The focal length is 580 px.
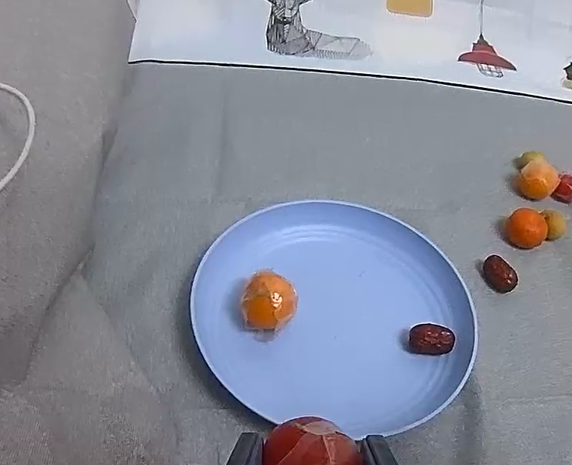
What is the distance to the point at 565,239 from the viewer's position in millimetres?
493

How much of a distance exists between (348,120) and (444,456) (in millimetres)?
349

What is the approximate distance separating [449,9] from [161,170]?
0.445 metres

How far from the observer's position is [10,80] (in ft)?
1.138

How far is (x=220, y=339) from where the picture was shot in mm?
378

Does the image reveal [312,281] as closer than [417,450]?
No

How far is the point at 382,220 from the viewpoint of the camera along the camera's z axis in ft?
1.479

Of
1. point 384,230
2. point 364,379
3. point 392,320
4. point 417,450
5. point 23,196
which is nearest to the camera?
point 23,196

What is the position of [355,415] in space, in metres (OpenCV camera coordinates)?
(0.045, 0.117, 0.355)

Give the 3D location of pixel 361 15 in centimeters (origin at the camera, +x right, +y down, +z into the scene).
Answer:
(9.1, -27.7, 69.0)

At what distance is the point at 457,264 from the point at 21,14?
40.8 centimetres

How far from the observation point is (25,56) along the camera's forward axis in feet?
1.214

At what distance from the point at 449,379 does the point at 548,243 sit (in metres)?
0.198

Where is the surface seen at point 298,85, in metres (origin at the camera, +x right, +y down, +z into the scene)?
(0.012, -0.159, 0.608)

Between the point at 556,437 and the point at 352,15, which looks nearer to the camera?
the point at 556,437

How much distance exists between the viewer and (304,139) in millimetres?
548

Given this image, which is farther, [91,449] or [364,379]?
[364,379]

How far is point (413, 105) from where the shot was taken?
606 millimetres

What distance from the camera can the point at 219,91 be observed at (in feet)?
1.919

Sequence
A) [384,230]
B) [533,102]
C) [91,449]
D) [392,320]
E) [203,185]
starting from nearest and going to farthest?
[91,449] → [392,320] → [384,230] → [203,185] → [533,102]

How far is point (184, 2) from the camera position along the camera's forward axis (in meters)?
0.670

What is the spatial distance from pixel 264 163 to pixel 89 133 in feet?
0.588

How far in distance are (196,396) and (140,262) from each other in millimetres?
122
